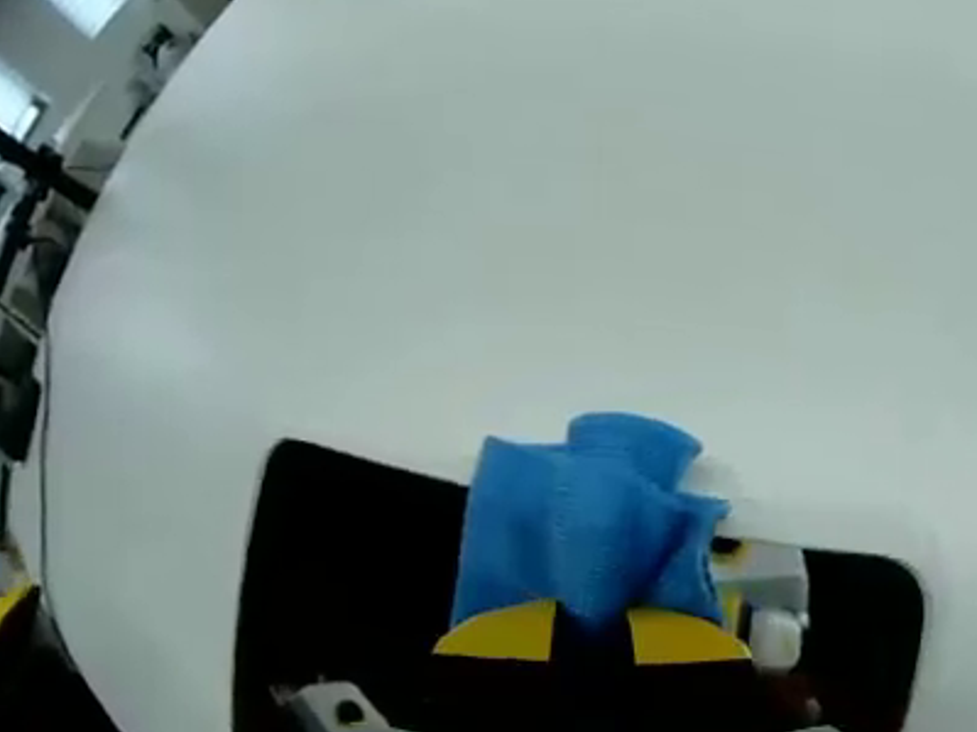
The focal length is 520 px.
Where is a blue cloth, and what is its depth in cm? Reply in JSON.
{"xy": [581, 522], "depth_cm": 10.9}
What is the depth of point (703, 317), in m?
0.15
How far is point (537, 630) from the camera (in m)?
0.09
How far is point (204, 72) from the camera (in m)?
0.40
